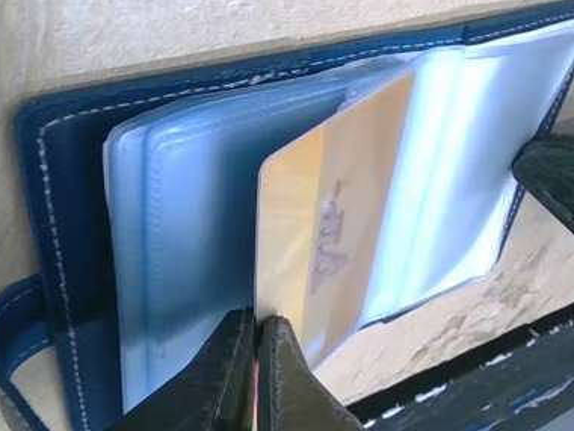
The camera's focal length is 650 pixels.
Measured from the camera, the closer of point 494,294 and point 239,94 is point 239,94.
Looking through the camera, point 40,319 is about 139 mm away.
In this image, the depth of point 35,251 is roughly 127 mm.
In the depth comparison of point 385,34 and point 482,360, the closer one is point 385,34.
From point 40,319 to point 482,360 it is 228 mm.
